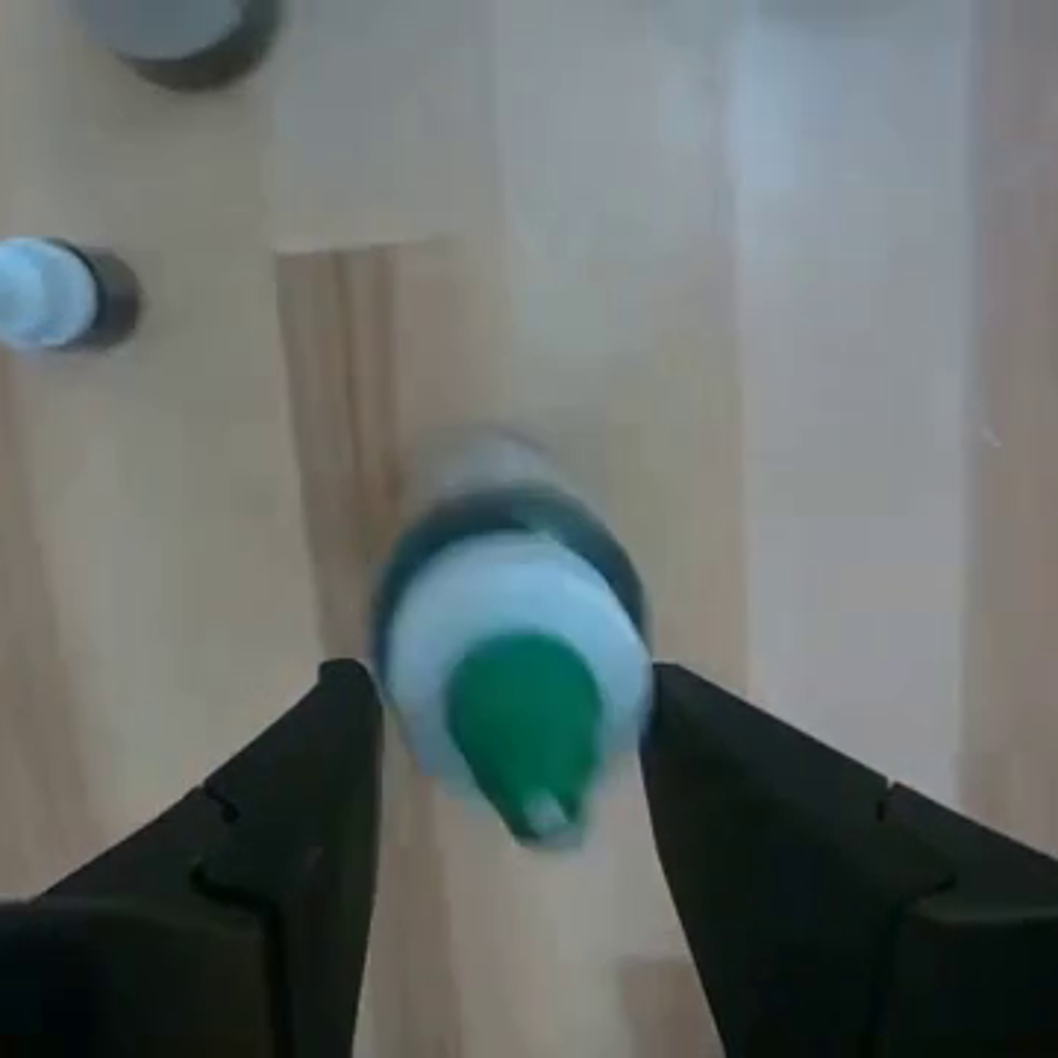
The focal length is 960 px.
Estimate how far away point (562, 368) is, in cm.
18.7
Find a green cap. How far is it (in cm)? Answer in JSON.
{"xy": [524, 706], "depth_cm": 9.0}
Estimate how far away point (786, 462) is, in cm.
18.9
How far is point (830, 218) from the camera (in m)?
0.18
